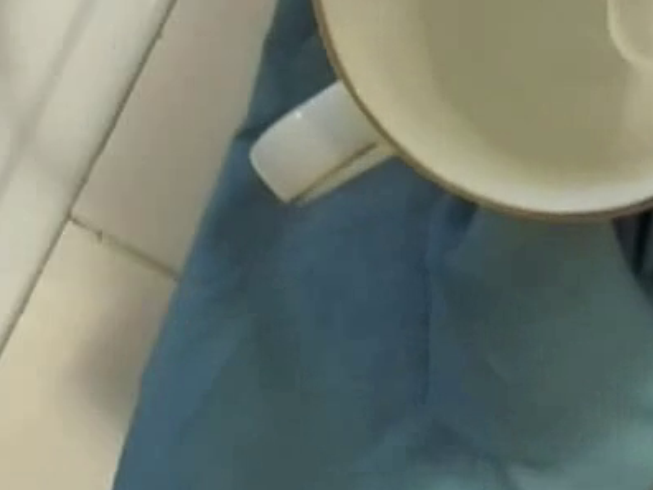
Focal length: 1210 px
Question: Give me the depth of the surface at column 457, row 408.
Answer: 0.292 m

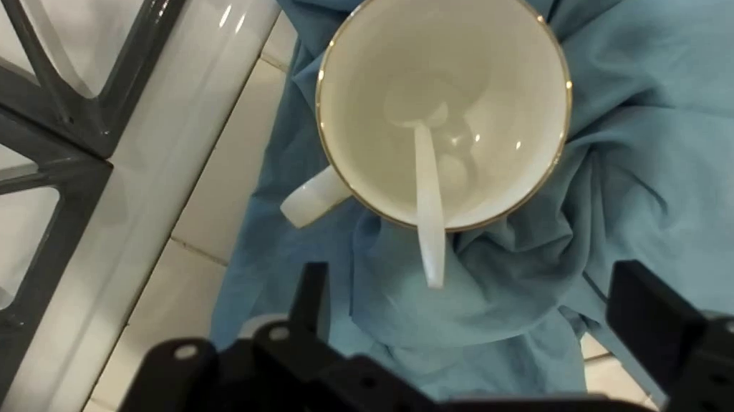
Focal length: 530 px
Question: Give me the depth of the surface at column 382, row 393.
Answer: 0.088 m

